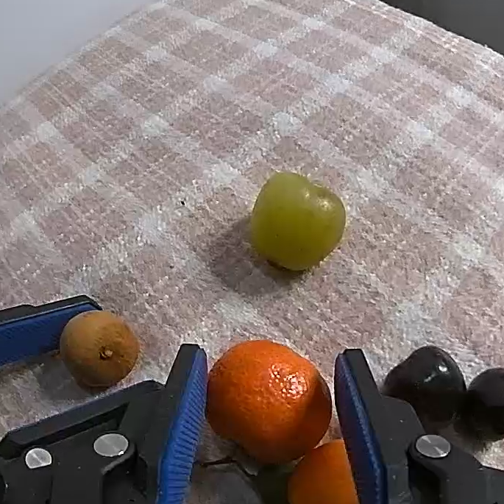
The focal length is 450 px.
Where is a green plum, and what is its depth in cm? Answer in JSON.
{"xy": [297, 217], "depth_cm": 14.9}
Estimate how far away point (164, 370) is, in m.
0.147
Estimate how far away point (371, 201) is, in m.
0.177
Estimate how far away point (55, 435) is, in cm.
10.0
